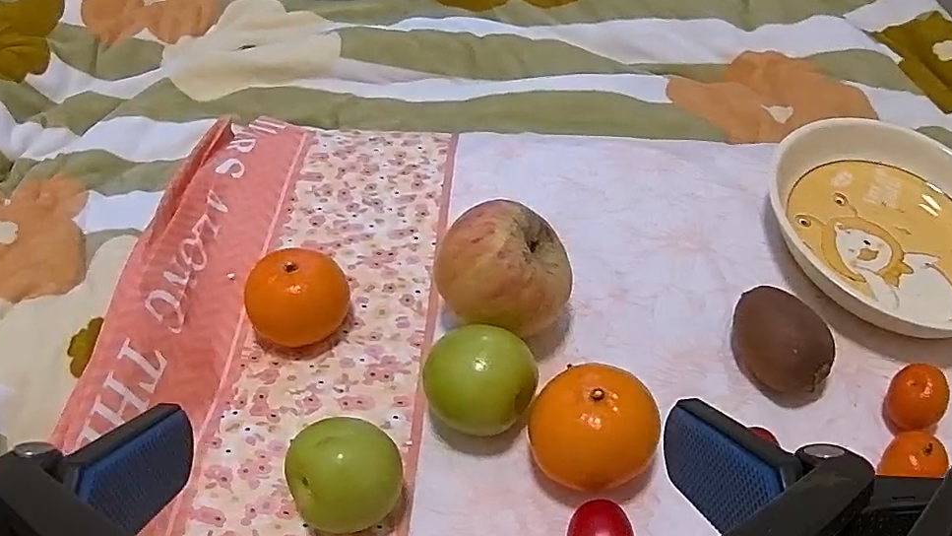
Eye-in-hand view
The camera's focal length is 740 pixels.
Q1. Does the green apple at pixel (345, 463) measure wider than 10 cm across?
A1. no

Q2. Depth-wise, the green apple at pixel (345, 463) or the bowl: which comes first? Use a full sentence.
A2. Depth-wise, of the green apple at pixel (345, 463) and the bowl, the nearer is the green apple.

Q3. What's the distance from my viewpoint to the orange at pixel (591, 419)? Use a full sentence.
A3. The estimated depth of the orange at pixel (591, 419) from the camera is 31.5 cm.

